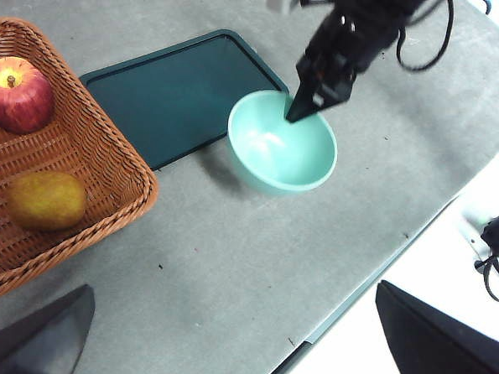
Input: Going to the apple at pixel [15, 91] and then back again, does the gripper move leftward first, in the camera's view?
Output: yes
Input: Bucketing x into two bins where bin 0 is the right half, which does the apple fall in, column 1 or column 0?
Output: column 1
Input: If one sentence says the wicker basket at pixel [80, 144] is not left of centre and another says the wicker basket at pixel [80, 144] is not right of centre, which sentence is correct, the first or the second?
Output: the second
